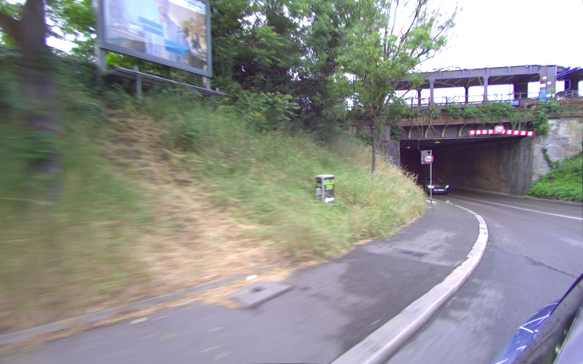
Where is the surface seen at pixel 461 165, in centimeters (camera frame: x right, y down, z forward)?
(1817, -134, 3146)

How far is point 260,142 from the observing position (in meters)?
10.4

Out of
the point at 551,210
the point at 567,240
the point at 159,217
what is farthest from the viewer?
the point at 551,210

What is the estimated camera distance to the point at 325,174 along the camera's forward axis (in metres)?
8.64

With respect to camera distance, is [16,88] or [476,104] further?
[476,104]

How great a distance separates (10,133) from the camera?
3.46m

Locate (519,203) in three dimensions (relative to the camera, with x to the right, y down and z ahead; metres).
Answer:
(13.57, 1.42, 17.66)

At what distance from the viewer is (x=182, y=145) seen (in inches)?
305

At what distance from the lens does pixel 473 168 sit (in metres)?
29.1

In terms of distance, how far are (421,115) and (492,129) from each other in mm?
4926

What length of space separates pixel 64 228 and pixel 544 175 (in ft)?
85.9

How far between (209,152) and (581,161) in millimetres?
23140

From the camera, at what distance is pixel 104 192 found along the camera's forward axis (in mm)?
4147

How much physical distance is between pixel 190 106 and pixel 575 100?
2483 cm

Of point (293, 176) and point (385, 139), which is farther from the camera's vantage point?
point (385, 139)

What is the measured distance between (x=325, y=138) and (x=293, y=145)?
4.33 m

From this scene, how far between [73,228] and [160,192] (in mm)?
2328

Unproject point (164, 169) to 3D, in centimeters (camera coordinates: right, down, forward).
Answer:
(-270, -19, 664)

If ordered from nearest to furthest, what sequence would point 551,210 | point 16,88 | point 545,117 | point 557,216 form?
point 16,88, point 557,216, point 551,210, point 545,117

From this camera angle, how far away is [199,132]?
8031 mm

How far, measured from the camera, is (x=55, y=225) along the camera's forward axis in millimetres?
3359

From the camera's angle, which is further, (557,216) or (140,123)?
(557,216)

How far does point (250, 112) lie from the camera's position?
11123mm
